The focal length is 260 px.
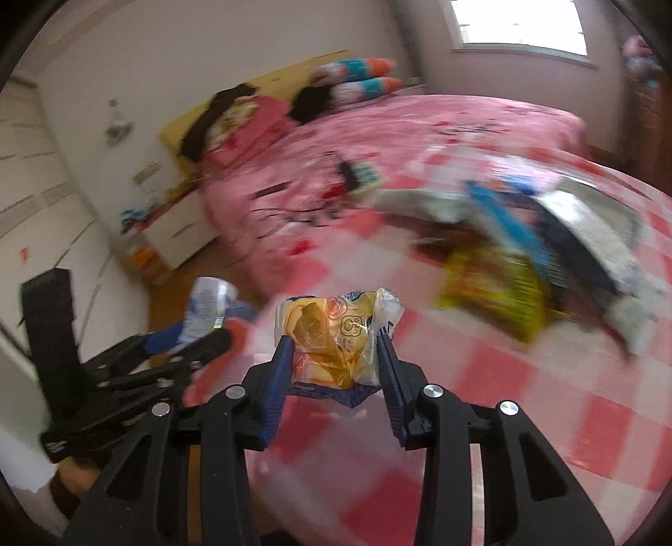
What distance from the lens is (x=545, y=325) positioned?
0.160 metres

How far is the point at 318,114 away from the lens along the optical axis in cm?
176.0

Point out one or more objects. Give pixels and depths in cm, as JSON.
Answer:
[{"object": "crumpled yellow snack wrapper", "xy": [332, 340], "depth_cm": 11.8}, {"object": "bottle", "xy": [208, 307], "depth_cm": 18.0}]

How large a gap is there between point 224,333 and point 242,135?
1607mm

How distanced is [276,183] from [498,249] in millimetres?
877

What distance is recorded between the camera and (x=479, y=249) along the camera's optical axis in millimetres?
196

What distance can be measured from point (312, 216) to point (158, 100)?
6.353ft

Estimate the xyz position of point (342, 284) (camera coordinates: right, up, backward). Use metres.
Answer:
(0.004, -0.005, -0.268)

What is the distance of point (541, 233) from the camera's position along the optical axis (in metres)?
0.190

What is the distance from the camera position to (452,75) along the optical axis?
1.876m

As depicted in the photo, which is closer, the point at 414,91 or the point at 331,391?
the point at 331,391

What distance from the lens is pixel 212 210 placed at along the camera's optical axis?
1231 millimetres

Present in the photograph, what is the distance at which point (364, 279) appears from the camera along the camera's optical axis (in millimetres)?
265

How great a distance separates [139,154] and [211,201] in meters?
1.067

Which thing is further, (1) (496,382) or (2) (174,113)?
(2) (174,113)

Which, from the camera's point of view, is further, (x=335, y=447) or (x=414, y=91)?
(x=414, y=91)

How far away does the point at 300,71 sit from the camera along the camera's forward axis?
5.728ft

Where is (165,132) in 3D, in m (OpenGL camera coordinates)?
(-1.328, 1.117, -1.417)
